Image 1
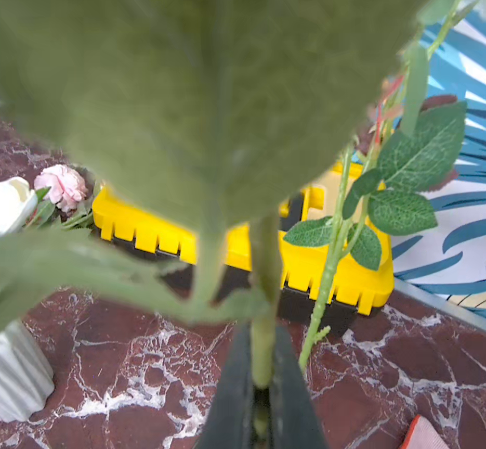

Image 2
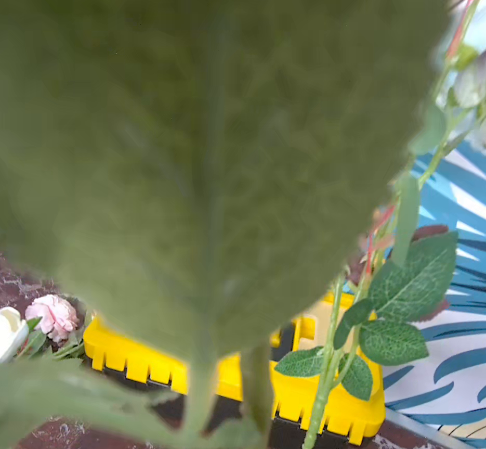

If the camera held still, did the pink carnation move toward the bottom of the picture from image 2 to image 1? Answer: No.
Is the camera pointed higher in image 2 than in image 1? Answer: Yes.
